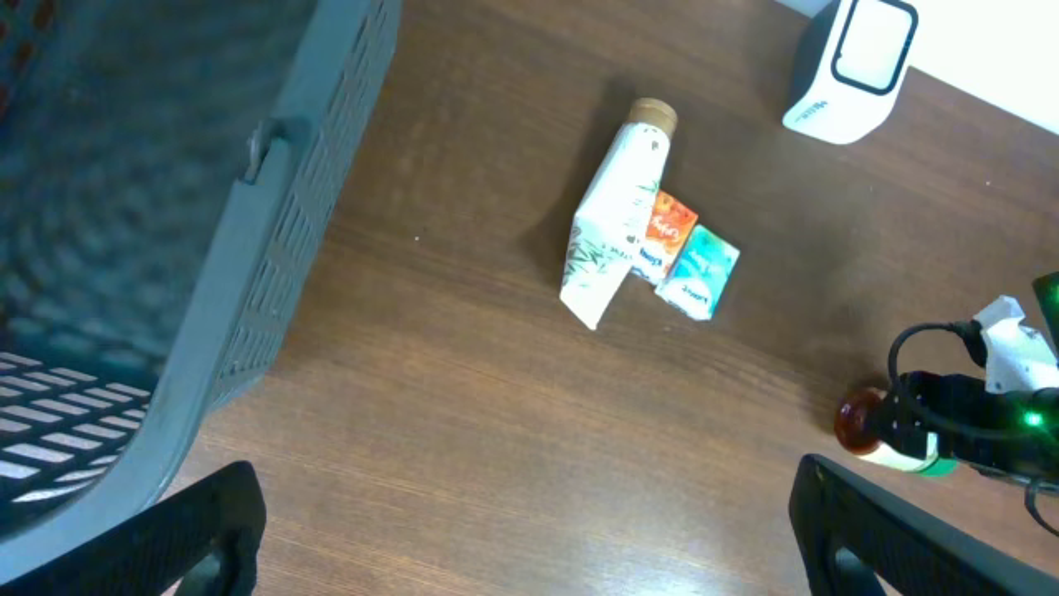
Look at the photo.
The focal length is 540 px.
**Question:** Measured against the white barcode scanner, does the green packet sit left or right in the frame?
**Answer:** left

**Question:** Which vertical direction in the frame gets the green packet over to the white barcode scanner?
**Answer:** up

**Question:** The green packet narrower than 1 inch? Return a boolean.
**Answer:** false

